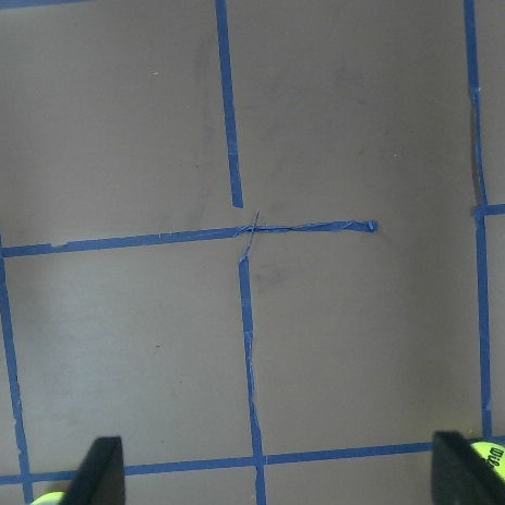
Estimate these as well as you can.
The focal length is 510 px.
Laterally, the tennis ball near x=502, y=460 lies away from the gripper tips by 0.238 meters to the right.
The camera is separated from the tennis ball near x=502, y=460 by 0.481 meters.
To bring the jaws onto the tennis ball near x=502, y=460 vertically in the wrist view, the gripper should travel 0.163 meters down.
